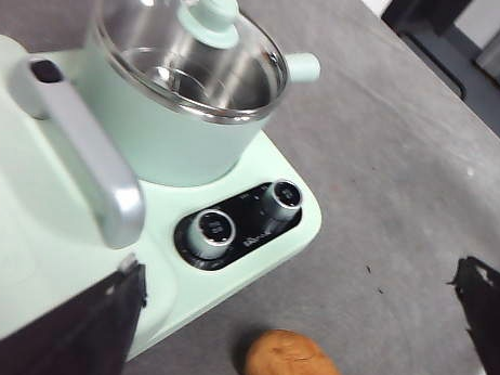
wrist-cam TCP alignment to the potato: left 0.2 inches and down 8.4 inches
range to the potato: 14.6 inches
